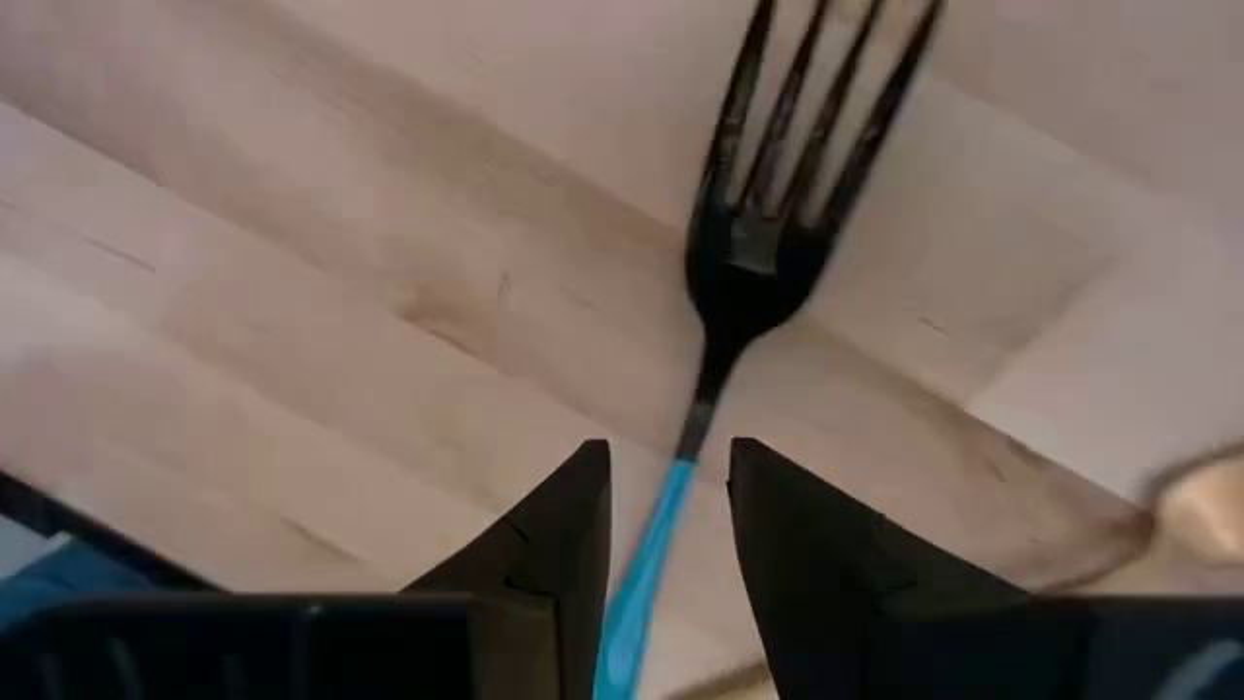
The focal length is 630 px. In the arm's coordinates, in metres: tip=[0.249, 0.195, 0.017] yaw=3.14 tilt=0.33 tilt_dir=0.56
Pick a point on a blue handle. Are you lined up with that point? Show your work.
Blue handle: pixel (659, 525)
Going straight down, the gripper lands at: (702, 388)
Gap right in the image: about -0.007 m
Gap up in the image: about -0.039 m
Image right, in the arm's axes = (cos(yaw), sin(yaw)) = (cos(3.14), sin(3.14)) = (-1.000, 0.002)
Image up, in the arm's axes = (-sin(yaw), cos(yaw)) = (-0.002, -1.000)
Move = gap right * image right + gap up * image up = -0.007 * (-1.000, 0.002) + (-0.039) * (-0.002, -1.000) = (0.007, 0.039) m
New position = tip + move = (0.249, 0.195) + (0.007, 0.039) = (0.256, 0.234) m
Length of the move = sqrt(0.007^2 + 0.039^2) = 0.040 m
Lined up (within 0.02 m)? 0.040 >= 0.02, so no
